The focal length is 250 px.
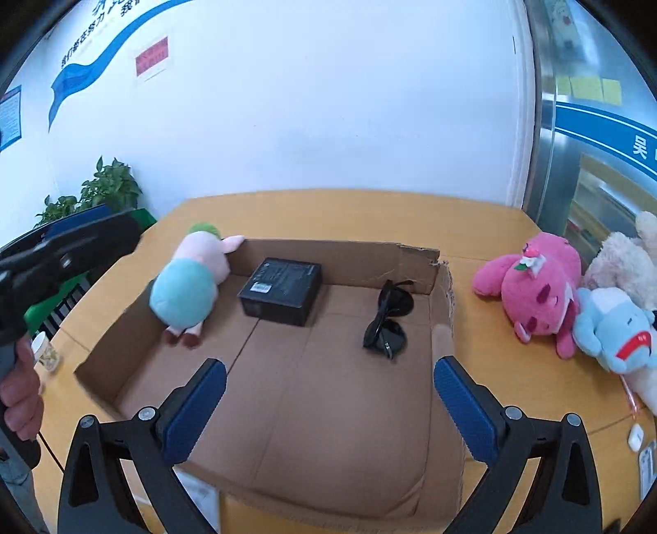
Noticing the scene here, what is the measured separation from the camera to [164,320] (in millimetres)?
328

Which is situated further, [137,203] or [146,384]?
[137,203]

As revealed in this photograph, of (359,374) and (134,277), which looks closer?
(359,374)

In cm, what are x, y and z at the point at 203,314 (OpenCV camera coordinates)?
(-19.1, 4.4, 35.0)

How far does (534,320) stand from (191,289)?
49.6 centimetres

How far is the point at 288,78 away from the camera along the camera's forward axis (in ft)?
1.975

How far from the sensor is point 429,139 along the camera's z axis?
65.8 cm

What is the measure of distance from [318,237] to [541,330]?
480 millimetres

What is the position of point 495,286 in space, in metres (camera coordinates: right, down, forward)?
(0.277, 0.002, 0.359)

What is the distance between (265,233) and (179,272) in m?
0.316

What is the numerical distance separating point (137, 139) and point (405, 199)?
47.91 inches

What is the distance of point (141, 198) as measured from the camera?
992 mm

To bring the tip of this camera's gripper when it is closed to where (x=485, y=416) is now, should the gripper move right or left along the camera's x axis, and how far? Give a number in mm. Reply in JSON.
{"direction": "right", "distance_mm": 50}

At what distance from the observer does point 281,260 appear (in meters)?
0.413

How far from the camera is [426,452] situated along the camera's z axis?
20.9cm

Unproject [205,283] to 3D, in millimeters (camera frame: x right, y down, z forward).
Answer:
(-188, -2, 353)

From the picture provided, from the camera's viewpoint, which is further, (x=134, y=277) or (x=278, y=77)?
(x=278, y=77)

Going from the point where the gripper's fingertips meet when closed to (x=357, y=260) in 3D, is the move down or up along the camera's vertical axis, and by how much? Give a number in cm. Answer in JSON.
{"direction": "up", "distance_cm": 7.6}

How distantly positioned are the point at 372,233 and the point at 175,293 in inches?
16.89

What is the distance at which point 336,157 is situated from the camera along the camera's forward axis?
76.5 centimetres

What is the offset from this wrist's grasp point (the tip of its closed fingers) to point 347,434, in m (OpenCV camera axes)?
(0.018, 0.122, 0.106)

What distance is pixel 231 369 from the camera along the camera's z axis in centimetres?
30.6

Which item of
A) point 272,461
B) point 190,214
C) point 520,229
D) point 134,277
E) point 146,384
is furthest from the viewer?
point 190,214

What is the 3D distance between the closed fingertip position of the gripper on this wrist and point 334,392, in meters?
0.173

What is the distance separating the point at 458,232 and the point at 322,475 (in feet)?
1.914

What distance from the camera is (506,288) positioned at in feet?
1.055

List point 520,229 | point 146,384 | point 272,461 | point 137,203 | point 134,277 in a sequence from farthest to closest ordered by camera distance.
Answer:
point 137,203
point 520,229
point 134,277
point 146,384
point 272,461
